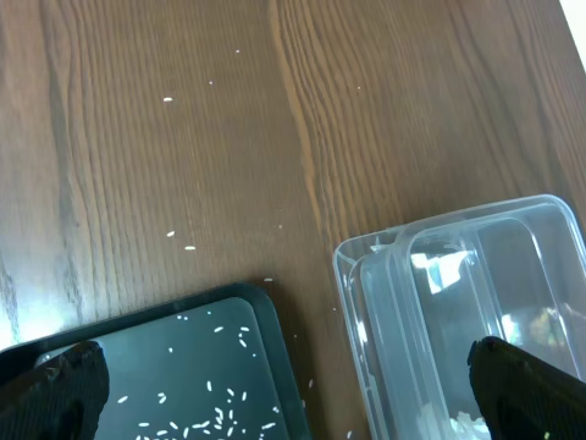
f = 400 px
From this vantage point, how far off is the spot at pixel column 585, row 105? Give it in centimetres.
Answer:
I'd say 43.6 cm.
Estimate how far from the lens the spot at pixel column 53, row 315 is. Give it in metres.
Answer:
0.278 m from the camera.
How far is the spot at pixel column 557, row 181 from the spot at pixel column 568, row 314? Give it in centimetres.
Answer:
About 17.9 cm.
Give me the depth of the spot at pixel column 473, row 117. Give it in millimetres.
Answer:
Roughly 398 mm.
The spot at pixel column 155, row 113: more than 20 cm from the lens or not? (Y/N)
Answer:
Y.
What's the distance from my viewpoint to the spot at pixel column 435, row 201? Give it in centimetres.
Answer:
Close to 36.9 cm.
